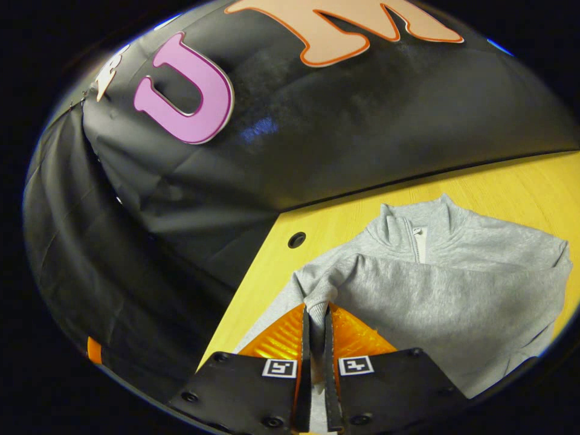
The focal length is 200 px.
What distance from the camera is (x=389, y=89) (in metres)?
0.231

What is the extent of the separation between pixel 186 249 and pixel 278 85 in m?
0.669

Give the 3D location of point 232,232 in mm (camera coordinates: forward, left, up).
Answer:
(625, 193, -57)

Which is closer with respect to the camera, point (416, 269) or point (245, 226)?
point (416, 269)

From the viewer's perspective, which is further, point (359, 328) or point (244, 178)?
point (244, 178)

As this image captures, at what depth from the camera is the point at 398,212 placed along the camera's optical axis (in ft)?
1.122

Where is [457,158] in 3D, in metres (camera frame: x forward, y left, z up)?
(0.271, -0.340, 0.145)

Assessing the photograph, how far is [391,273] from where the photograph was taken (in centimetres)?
16.5

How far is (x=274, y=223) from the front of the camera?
0.636 metres

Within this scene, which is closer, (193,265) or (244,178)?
(244,178)

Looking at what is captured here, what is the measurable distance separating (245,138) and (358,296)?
40.3cm

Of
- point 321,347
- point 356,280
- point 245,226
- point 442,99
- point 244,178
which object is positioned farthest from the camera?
point 245,226

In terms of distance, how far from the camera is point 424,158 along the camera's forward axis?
12.20 inches

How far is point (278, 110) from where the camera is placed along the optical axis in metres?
0.328

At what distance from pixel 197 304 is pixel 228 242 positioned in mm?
413

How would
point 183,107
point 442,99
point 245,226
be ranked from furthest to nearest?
point 245,226 > point 183,107 > point 442,99

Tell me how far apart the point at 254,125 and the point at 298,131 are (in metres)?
0.096

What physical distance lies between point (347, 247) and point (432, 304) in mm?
226

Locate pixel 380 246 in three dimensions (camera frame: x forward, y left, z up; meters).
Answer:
(0.306, -0.155, -0.058)

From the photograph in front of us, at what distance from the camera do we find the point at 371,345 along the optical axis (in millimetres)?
69

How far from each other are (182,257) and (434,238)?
2.670ft

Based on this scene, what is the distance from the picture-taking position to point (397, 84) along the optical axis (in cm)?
21.7

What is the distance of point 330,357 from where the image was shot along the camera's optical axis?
0.064 meters
